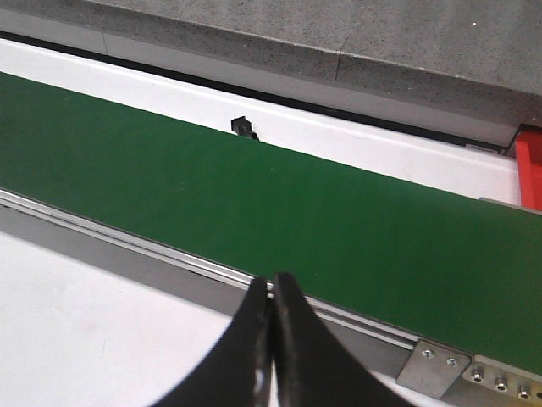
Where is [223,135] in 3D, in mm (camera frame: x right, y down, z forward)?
(-46, -58, 418)

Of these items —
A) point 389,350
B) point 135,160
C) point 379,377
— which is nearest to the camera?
point 389,350

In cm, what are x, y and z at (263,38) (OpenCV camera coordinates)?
(-0.6, -19.3, 52.1)

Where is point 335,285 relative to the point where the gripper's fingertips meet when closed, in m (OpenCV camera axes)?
(0.045, 0.034, 0.183)

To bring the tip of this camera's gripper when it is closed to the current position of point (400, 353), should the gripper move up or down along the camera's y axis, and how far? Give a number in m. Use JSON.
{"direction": "down", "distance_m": 0.080}

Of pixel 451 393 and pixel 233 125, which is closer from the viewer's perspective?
pixel 451 393

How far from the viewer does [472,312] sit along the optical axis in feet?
0.94

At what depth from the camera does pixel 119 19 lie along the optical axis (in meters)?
0.58

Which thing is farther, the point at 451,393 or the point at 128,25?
the point at 128,25

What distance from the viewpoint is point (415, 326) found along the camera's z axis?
0.916ft

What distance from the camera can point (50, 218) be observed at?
0.35 metres

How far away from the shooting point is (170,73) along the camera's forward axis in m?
0.63

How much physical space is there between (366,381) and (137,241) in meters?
0.29

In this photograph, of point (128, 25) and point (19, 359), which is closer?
point (19, 359)

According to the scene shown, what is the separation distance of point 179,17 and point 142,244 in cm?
35.3

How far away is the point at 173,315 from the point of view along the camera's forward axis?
14.00 inches

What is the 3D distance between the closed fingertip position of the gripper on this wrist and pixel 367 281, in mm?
201

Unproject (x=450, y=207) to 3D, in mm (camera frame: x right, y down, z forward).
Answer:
(155, 12, 357)

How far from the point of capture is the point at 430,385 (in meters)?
0.30

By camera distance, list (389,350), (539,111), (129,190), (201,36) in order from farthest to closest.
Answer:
(201,36) > (539,111) > (129,190) > (389,350)

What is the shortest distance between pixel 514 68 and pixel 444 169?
139mm

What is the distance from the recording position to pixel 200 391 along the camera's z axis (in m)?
0.06

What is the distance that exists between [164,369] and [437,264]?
0.22 m

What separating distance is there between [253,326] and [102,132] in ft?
1.25

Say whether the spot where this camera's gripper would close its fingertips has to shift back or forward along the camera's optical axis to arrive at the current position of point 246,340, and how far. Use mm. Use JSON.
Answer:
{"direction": "back", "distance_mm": 36}

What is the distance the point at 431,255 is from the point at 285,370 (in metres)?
0.28

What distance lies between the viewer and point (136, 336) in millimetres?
341
